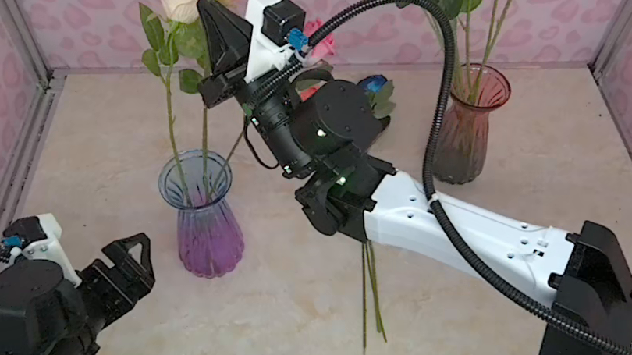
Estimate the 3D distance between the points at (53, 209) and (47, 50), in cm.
37.0
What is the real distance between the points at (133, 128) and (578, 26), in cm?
92.2
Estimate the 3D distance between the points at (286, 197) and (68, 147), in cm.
43.1
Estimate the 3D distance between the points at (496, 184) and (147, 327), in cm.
64.5
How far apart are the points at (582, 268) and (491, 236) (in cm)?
9.8
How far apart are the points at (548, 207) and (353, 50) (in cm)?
49.1
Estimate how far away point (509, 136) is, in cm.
111.3
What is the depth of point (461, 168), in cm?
101.3
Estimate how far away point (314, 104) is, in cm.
51.0
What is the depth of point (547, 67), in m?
1.253
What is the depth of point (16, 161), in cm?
114.2
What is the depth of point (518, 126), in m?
1.137
